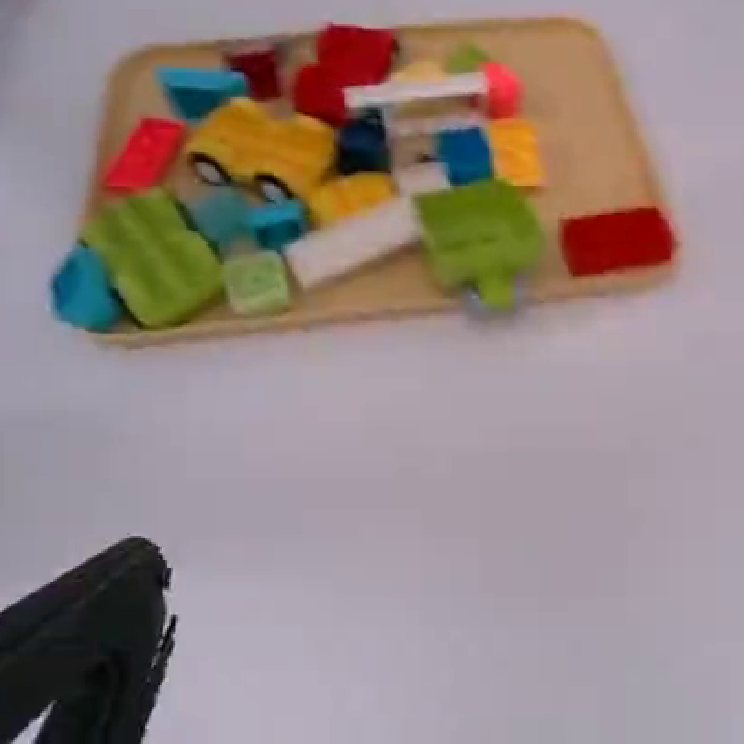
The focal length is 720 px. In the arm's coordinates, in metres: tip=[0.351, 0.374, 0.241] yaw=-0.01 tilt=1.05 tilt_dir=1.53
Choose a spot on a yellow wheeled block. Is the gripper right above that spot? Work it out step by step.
Yellow wheeled block: pixel (263, 149)
Where the gripper would land: (459, 736)
Offset right in the image ≈ -0.137 m
Offset up in the image ≈ 0.339 m
Image right, in the arm's axes = (cos(yaw), sin(yaw)) = (cos(-0.01), sin(-0.01)) = (1.000, -0.010)
Image up, in the arm's axes = (-sin(yaw), cos(yaw)) = (0.010, 1.000)
Move = offset right × image right + offset up × image up = -0.137 × (1.000, -0.010) + 0.339 × (0.010, 1.000) = (-0.134, 0.340) m
Goal = tip + move = (0.351, 0.374) + (-0.134, 0.340) = (0.217, 0.714) m
Distance to move = √((-0.134)² + 0.340²) = 0.365 m
Lined up (within 0.02 m)? 0.365 ≥ 0.02, so no
